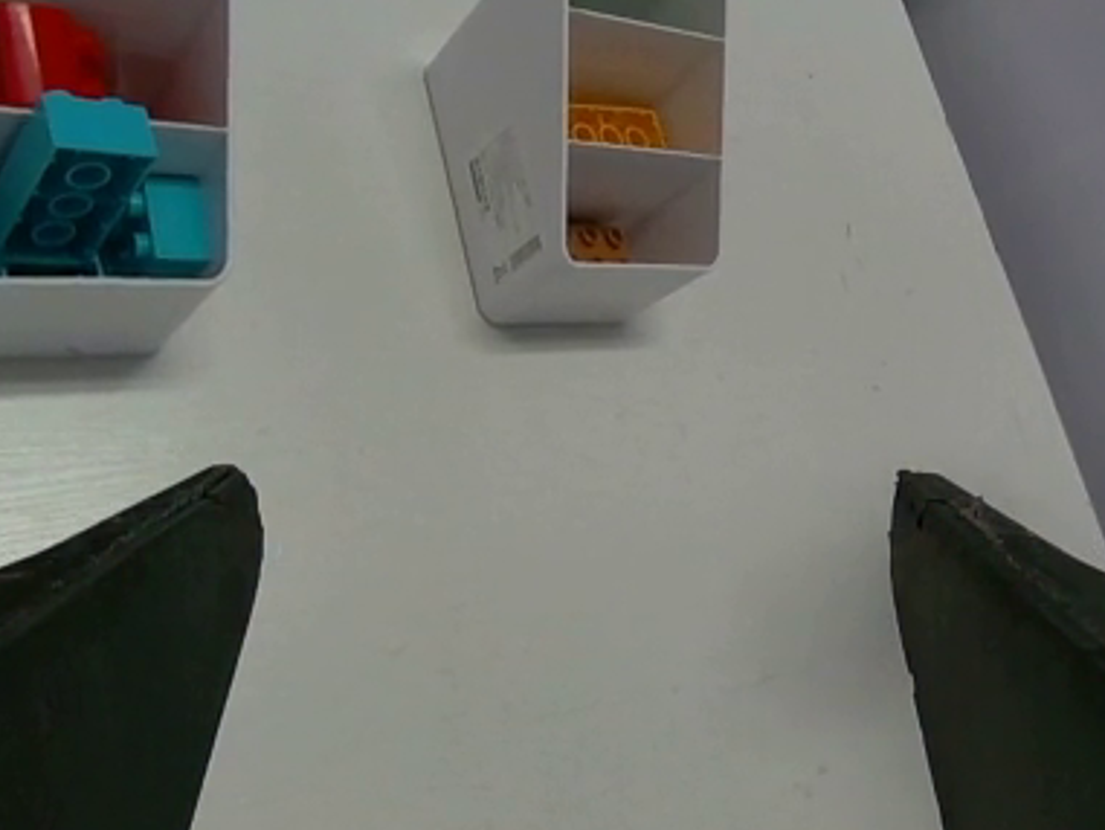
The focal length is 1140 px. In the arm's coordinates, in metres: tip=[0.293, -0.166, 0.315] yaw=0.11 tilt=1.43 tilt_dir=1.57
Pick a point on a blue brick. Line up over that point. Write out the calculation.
Blue brick: at (82, 155)
Going straight down, the gripper lands at: (30, 784)
Offset right in the image ~ -0.047 m (measured parallel to the ground, though from here the point appears right of the landing spot)
Offset up in the image ~ 0.161 m
Image right, in the arm's axes = (cos(yaw), sin(yaw)) = (cos(0.11), sin(0.11)) = (0.994, 0.110)
Image up, in the arm's axes = (-sin(yaw), cos(yaw)) = (-0.110, 0.994)
Move = offset right * image right + offset up * image up = -0.047 * (0.994, 0.110) + 0.161 * (-0.110, 0.994) = (-0.064, 0.155) m
New position = tip + move = (0.293, -0.166) + (-0.064, 0.155) = (0.229, -0.011) m
Length of the move = sqrt((-0.064)**2 + 0.155**2) = 0.168 m
Lined up before moving (within 0.02 m)? 0.168 >= 0.02, so no
